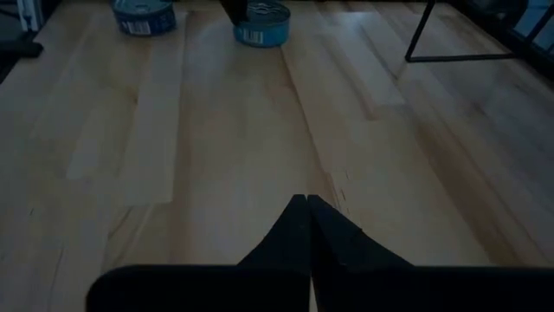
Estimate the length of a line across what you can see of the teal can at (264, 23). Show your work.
Physical span ≈ 7.3 cm
Edges: (239, 23), (289, 23)
Span in the image = 289 - 239 = 50 px
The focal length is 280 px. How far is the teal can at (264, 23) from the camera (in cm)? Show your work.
Distance = focal length · physical span / span in the image = 280 · 7.3 / 50 = 40.9 cm
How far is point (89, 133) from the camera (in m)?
0.28
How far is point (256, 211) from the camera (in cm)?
23.6
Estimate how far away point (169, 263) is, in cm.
20.3
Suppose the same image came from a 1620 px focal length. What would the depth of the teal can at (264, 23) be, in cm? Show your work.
Distance = focal length · physical span / span in the image = 1620 · 7.3 / 50 = 236.5 cm
